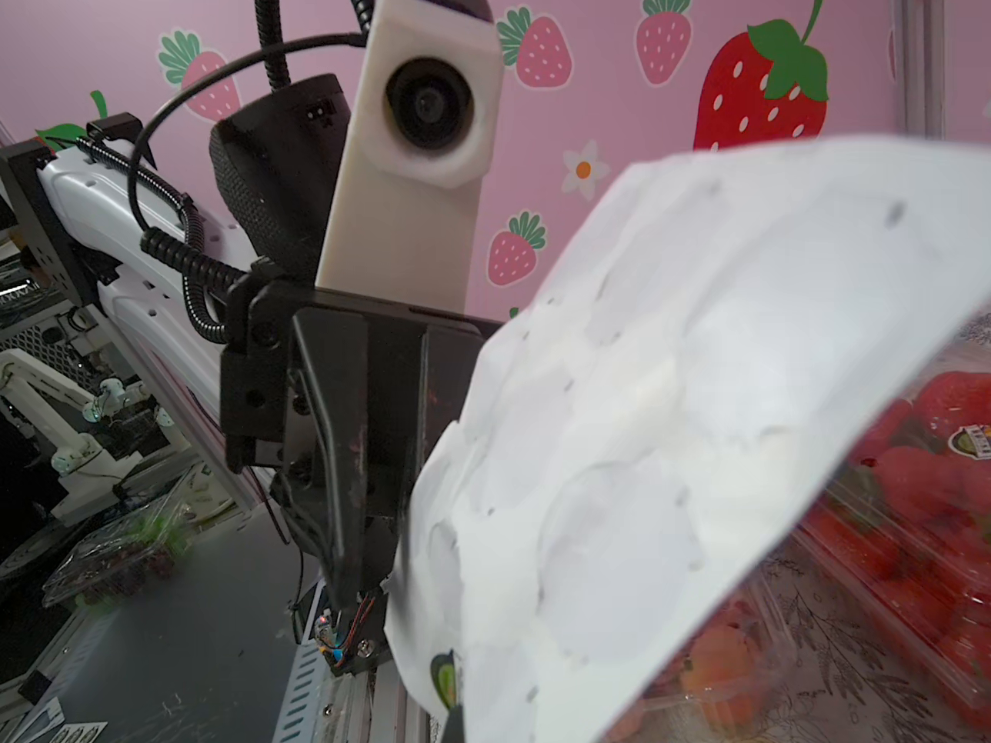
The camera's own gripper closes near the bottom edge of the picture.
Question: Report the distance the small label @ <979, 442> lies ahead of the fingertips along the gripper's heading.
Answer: 15.9 cm.

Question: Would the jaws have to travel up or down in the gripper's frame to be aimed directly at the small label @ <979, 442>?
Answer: Down.

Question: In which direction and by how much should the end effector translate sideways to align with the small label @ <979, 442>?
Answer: 23.5 cm right.

